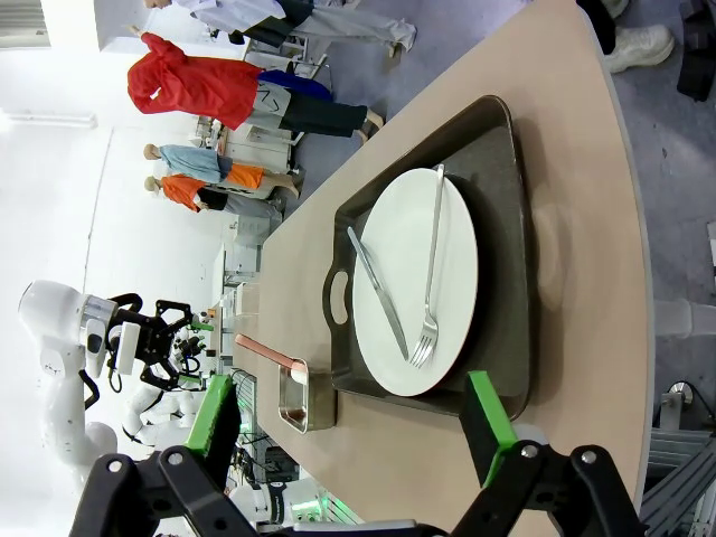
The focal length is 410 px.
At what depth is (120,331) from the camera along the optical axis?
1.705 ft

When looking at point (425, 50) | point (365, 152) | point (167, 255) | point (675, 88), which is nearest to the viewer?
point (365, 152)

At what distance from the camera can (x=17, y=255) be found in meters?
3.167

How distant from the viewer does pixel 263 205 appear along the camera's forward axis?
182.72 inches

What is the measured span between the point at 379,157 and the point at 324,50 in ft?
12.607

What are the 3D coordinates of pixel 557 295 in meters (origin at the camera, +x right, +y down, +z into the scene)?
(0.158, 0.016, 0.298)

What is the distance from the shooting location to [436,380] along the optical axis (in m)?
0.386

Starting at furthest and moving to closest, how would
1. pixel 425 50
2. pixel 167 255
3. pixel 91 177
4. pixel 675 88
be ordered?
pixel 167 255 → pixel 91 177 → pixel 425 50 → pixel 675 88

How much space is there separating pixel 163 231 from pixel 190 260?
47.6 cm

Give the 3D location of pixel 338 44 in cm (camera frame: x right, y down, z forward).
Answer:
(-21.0, -225.4, 349.9)

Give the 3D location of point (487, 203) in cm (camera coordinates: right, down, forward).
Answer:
(12.4, -7.1, 37.9)

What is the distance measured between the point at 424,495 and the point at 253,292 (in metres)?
1.875

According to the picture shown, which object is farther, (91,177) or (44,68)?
(91,177)

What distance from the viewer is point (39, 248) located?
10.967 ft

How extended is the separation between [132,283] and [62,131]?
197.5 cm

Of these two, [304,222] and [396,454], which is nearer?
[396,454]

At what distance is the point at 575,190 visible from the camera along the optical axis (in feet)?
0.942

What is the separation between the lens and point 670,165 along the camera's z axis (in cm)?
88.3

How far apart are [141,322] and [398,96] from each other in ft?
7.215

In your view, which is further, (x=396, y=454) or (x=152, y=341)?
(x=152, y=341)

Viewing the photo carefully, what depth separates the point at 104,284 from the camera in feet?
12.720

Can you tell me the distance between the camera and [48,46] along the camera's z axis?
2.201 m

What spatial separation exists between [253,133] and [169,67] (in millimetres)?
2257
